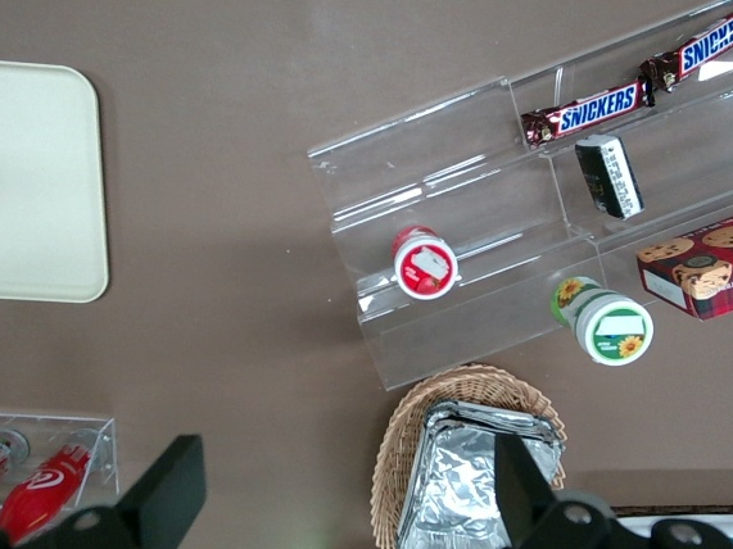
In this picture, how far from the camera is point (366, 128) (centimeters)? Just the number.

55

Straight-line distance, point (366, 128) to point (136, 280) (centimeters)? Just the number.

32

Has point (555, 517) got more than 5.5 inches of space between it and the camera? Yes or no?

no

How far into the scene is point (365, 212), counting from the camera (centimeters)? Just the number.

58

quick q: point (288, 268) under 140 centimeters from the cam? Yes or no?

yes

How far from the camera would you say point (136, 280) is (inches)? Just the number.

24

